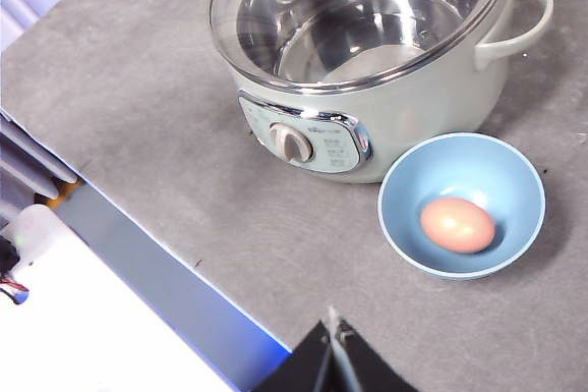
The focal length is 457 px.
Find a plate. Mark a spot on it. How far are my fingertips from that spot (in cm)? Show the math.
Where the fingertips would meet: pixel (332, 330), depth ≈ 13.4 cm
Plate: pixel (407, 223), depth ≈ 38.5 cm
Forward = object depth − fingertip depth = 38.5 − 13.4 = 25.1 cm
Right of the fingertips ≈ 6.2 cm
Down from the fingertips ≈ -4.2 cm
Straight-line distance = √(forward² + right² + down²) = √(25.1² + 6.2² + (-4.2)²) = 26.2 cm
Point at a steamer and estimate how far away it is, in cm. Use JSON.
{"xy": [407, 111], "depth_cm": 33.8}
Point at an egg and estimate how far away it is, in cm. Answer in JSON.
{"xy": [458, 225], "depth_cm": 35.5}
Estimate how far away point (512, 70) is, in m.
0.455
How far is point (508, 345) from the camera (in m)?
0.347
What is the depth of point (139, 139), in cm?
54.5
